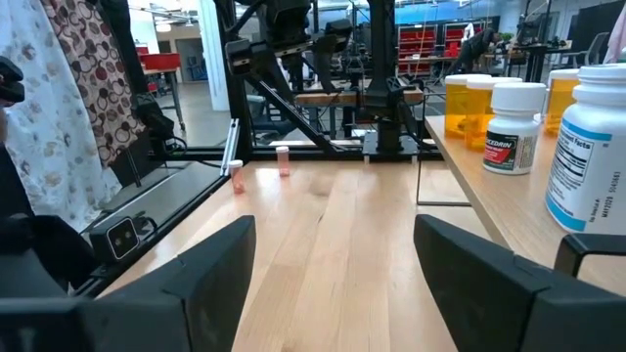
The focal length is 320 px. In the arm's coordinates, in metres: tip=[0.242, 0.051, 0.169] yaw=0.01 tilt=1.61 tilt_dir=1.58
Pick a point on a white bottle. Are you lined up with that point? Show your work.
White bottle: pixel (518, 97)
Spot straight below the gripper: below the picture
Error right in the picture ≈ 0.138 m
Error up in the picture ≈ 0.137 m
Picture right, in the arm's axes = (cos(yaw), sin(yaw)) = (cos(0.01), sin(0.01)) = (1.000, 0.010)
Picture up, in the arm's axes = (-sin(yaw), cos(yaw)) = (-0.010, 1.000)
Move = error right · picture right + error up · picture up = 0.138 · (1.000, 0.010) + 0.137 · (-0.010, 1.000) = (0.137, 0.138) m
Target = tip + move = (0.242, 0.051) + (0.137, 0.138) = (0.379, 0.189) m
Distance to move = √(0.137² + 0.138²) = 0.194 m
Lined up (within 0.02 m)? 0.194 ≥ 0.02, so no
